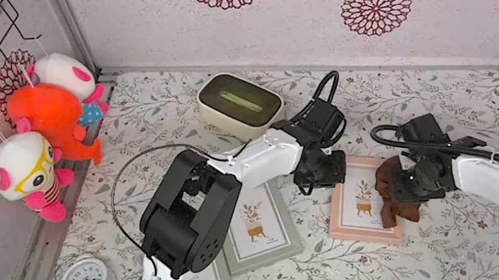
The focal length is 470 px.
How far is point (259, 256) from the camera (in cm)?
90.6
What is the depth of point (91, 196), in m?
1.014
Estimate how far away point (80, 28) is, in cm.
116.6
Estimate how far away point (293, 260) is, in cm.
91.2
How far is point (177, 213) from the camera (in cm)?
58.3
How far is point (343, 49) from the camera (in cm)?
124.5
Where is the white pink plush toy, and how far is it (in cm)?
(64, 71), 95.8 cm
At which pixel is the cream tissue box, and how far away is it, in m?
(229, 106), 1.079 m
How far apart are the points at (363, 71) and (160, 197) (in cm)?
78.0
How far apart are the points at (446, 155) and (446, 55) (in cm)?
64.4
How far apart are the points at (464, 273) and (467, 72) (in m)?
0.556
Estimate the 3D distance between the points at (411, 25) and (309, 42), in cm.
26.0
